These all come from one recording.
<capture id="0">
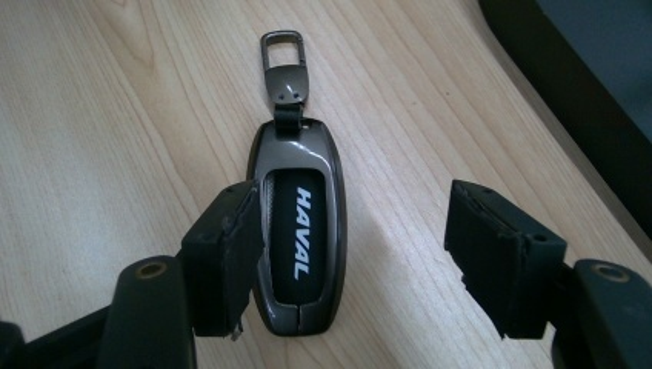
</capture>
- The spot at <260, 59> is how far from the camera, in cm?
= 16.8
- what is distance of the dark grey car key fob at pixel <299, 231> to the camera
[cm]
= 13.7
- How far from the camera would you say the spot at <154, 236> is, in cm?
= 14.6
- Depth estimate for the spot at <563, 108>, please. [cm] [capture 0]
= 16.2
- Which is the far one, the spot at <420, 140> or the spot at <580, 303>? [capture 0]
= spot at <420, 140>
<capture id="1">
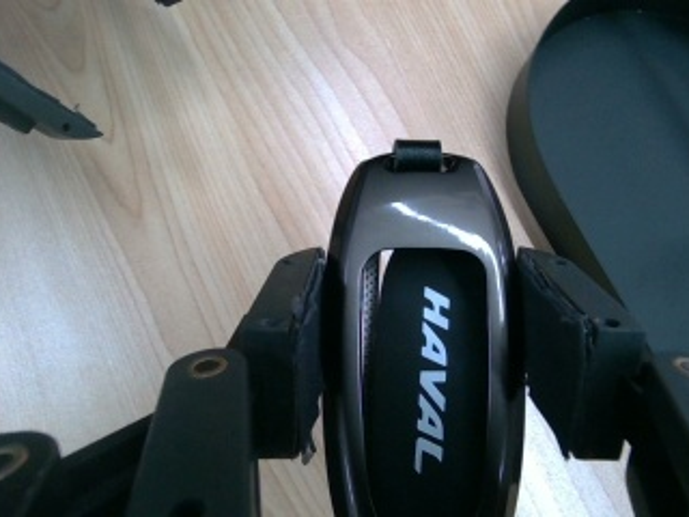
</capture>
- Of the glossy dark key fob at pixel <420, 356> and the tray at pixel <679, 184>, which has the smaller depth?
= glossy dark key fob
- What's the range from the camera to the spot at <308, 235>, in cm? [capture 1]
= 21.6
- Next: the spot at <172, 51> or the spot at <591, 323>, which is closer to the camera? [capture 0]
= spot at <591, 323>
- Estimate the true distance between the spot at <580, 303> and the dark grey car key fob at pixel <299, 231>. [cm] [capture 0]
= 9.5
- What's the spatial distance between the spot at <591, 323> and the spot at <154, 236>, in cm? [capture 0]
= 15.0
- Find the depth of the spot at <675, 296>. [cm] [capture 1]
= 20.9
